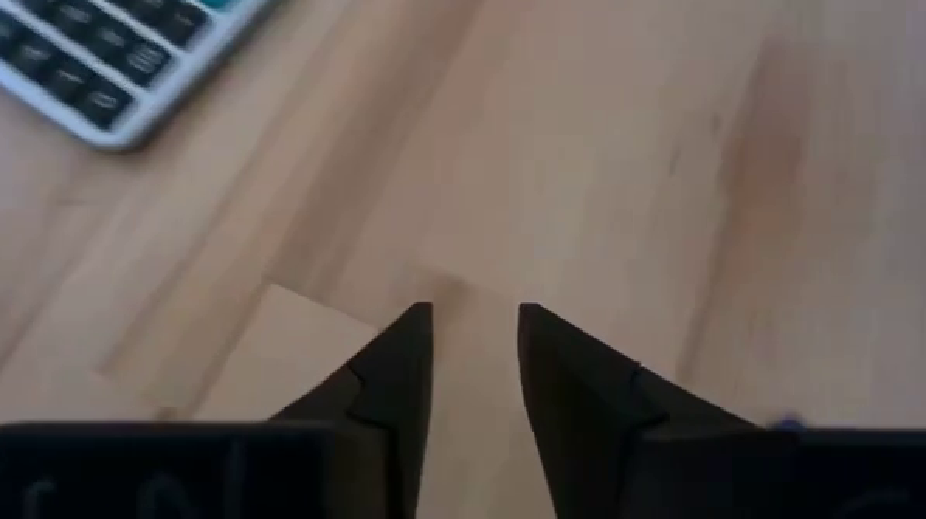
Query: I need to center on the calculator. Shift left or right?
Result: left
Query: From the tips of the fingers, how far forward along the approach axis is the calculator? (in inches)
Result: about 4.4 inches
Query: In the camera's picture, would you move the gripper up or down to point at the calculator?
Result: up
